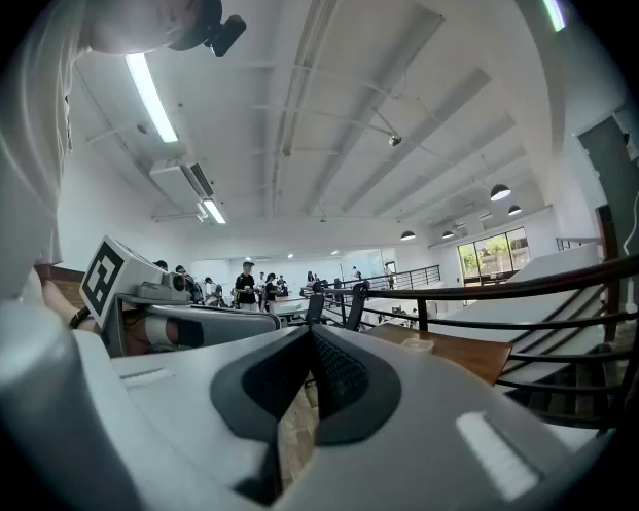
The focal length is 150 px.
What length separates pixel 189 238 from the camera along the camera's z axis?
474.7 cm

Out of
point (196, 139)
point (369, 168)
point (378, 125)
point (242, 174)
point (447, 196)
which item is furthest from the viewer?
point (447, 196)

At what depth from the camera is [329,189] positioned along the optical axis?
472.1 centimetres

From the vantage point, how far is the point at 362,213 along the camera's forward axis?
6.322 metres

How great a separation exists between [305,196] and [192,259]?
468.6 centimetres

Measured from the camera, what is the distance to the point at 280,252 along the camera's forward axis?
567.0 cm

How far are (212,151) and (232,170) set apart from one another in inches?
27.11

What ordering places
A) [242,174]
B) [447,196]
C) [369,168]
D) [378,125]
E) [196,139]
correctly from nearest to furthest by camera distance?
[196,139] < [378,125] < [242,174] < [369,168] < [447,196]

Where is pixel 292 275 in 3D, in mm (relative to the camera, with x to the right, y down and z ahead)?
(-1047, 770, 6007)

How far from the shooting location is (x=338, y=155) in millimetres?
3228

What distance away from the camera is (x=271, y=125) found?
79.51 inches

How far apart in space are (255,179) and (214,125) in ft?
5.721

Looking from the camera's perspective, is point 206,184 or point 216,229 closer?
point 206,184

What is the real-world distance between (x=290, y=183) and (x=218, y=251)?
11.688ft

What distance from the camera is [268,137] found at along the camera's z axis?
7.290 ft

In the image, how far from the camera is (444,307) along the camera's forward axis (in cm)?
655.4

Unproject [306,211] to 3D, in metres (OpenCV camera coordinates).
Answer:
(-0.520, -1.740, 5.942)

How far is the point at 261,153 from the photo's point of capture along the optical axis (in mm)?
2730

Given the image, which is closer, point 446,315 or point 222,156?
point 222,156

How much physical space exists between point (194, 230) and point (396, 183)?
24.250 ft

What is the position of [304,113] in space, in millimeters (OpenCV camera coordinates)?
(-240, -2414, 2072)

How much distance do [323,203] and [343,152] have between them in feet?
8.279

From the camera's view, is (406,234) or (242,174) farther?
(406,234)
